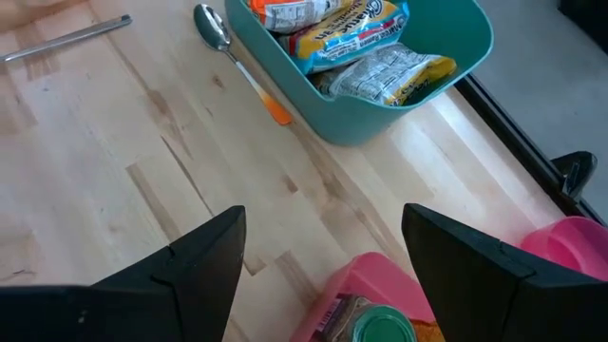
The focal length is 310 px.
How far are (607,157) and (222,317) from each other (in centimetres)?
238.8

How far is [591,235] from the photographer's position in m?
0.349

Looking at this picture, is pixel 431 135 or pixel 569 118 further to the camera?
pixel 569 118

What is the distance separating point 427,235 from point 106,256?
0.275 m

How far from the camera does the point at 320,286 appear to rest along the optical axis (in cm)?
29.7

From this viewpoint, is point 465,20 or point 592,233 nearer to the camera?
point 465,20

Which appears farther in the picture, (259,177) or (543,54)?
(543,54)

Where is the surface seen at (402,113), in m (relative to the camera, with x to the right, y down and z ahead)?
(0.082, -0.046, 0.254)

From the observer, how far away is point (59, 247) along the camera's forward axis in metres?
0.262

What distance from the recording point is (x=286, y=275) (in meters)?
0.294

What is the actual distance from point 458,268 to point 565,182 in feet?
1.343

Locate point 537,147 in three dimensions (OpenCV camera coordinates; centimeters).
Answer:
(30.4, -2.8, 39.7)

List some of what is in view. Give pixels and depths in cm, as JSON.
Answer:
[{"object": "spoon", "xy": [237, 62], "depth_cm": 36.2}]

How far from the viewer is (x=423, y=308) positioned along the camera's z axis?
26.2 cm

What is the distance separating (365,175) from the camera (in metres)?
0.349

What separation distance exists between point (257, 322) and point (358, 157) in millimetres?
200

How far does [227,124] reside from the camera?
0.334 m

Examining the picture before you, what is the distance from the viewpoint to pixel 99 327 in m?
0.041
